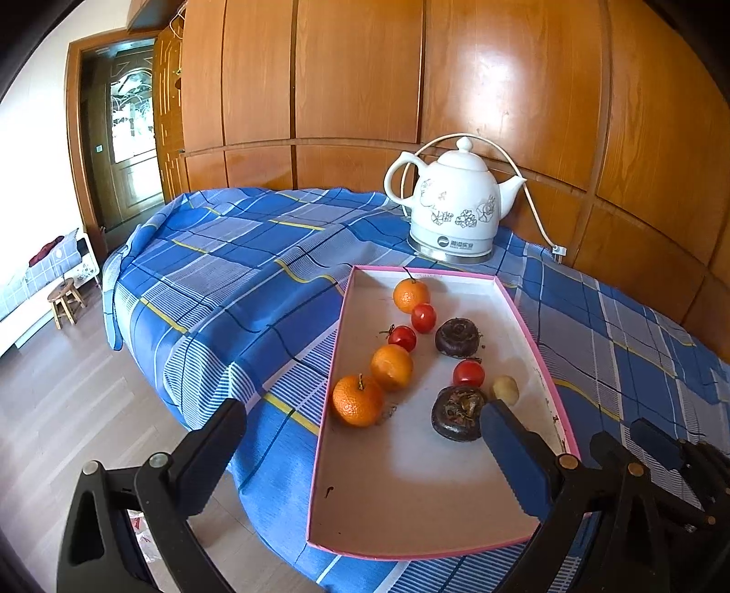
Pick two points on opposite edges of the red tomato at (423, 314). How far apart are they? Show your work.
Actual span ~ 3.0 cm
Edges: (423, 303), (423, 333)
Span in the image = 333 - 303 = 30 px
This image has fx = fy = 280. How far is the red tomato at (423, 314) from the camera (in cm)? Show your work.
Distance = focal length * actual span / span in the image = 280 * 3.0 / 30 = 28.0 cm
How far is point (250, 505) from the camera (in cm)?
16.9
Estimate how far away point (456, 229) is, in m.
0.39
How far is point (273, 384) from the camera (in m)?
0.23
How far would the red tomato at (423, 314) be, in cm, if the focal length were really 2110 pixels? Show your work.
Distance = focal length * actual span / span in the image = 2110 * 3.0 / 30 = 211.0 cm
